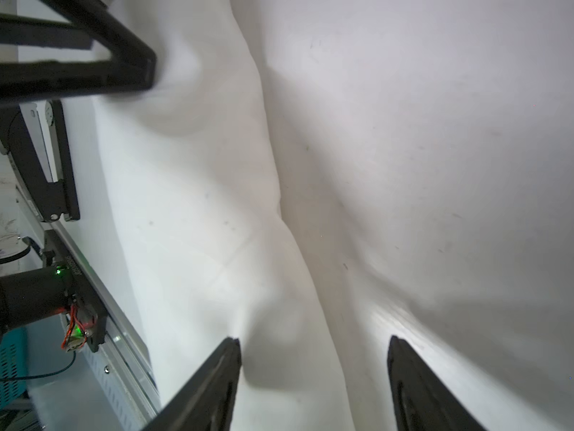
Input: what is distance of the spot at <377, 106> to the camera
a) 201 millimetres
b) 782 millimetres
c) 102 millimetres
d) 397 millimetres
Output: c
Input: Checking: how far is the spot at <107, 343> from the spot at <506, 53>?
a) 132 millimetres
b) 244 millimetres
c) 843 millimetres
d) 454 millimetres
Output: d
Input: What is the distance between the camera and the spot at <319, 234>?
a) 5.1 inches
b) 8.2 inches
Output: a
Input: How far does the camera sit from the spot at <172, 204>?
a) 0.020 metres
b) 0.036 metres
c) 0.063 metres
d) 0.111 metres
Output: d
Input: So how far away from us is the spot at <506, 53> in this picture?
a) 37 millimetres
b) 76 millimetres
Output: b
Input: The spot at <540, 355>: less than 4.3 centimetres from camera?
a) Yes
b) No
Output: b
